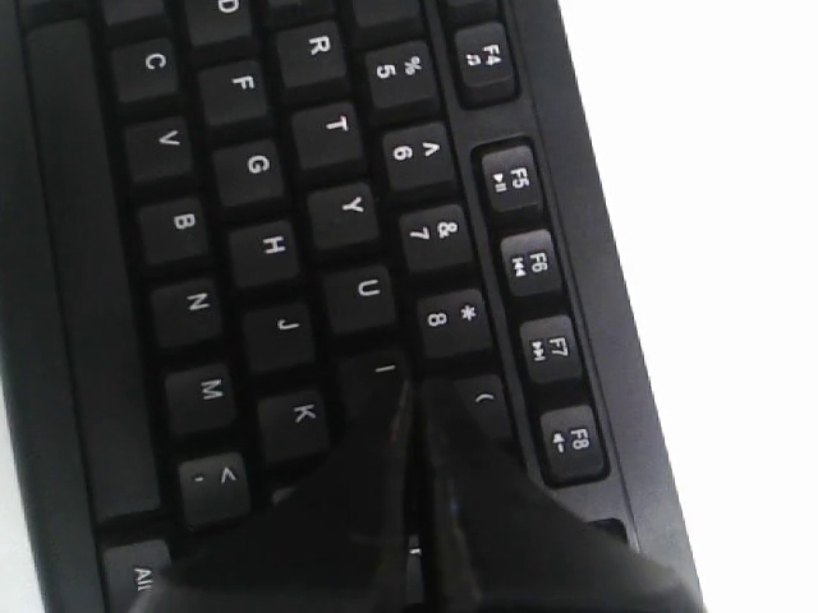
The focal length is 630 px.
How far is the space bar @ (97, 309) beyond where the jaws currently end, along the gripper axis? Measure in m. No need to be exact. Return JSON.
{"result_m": 0.03}

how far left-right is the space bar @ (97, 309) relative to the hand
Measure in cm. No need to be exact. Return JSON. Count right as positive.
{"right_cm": -7}

